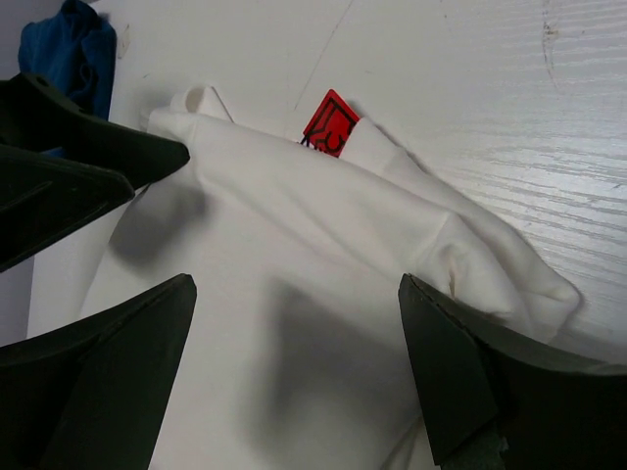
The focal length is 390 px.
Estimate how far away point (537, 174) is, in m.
0.126
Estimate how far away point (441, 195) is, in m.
0.141
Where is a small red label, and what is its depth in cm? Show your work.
Position in the image: (327, 131)
Opposite edges: (318, 149), (344, 101)
Apparent size = sqrt((344 - 318)^2 + (149 - 101)^2) = 55 px
Actual size: about 2.4 cm
Distance = focal length * actual size / apparent size = 390 * 2.4 / 55 = 17.0 cm
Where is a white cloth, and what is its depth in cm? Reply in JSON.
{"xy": [297, 240], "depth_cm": 19.1}
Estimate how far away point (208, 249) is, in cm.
24.9
